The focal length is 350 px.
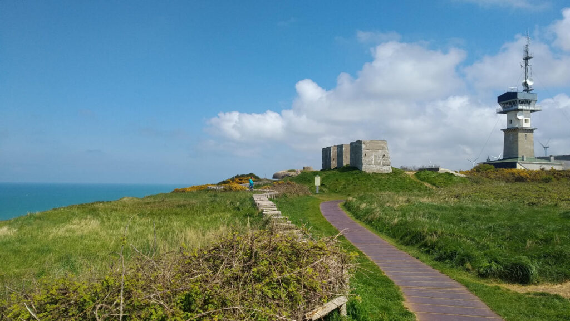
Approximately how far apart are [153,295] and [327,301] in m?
2.41

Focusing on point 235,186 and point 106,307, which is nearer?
point 106,307

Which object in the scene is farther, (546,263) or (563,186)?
(563,186)

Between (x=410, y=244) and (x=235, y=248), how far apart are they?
7804 mm

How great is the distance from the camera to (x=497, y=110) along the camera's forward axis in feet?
217

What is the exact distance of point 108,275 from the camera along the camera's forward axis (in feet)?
14.0

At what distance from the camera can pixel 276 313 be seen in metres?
4.22

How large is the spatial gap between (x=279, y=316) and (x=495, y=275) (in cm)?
633

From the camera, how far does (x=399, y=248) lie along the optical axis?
10617 millimetres

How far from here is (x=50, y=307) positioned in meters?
3.76

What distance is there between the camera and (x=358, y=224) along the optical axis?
14.6m

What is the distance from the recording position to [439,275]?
7988mm

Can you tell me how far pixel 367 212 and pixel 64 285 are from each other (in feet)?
45.0

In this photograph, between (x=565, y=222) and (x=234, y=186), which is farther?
(x=234, y=186)

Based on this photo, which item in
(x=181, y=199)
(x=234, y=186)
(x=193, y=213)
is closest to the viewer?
(x=193, y=213)

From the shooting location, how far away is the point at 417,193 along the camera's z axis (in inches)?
974

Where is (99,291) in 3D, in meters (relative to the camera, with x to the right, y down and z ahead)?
(-2.04, 1.44, 3.85)

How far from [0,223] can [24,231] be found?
5.22 meters

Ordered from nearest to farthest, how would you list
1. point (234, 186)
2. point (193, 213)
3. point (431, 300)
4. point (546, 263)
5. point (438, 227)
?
point (431, 300) < point (546, 263) < point (438, 227) < point (193, 213) < point (234, 186)

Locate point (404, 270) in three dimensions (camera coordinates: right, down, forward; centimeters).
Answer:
(284, 260, 828)

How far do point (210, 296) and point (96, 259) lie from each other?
6.12m

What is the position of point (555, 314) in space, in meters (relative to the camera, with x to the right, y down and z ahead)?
(4.46, 2.54, 5.78)

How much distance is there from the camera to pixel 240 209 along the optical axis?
1697cm
